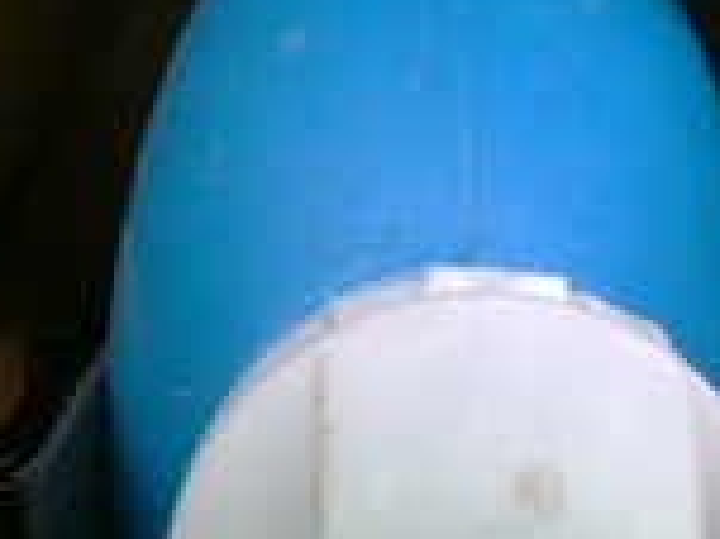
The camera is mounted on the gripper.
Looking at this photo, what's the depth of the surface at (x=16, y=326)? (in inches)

Roughly 7.7 inches.

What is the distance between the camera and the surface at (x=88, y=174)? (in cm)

Roughly 24.2 centimeters.

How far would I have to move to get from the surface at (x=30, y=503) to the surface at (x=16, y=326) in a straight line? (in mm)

Roughly 131 millimeters.

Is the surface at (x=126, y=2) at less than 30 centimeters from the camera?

Yes.

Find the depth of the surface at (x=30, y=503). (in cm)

Roughly 7.3 centimeters.

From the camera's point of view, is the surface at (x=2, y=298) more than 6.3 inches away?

Yes.

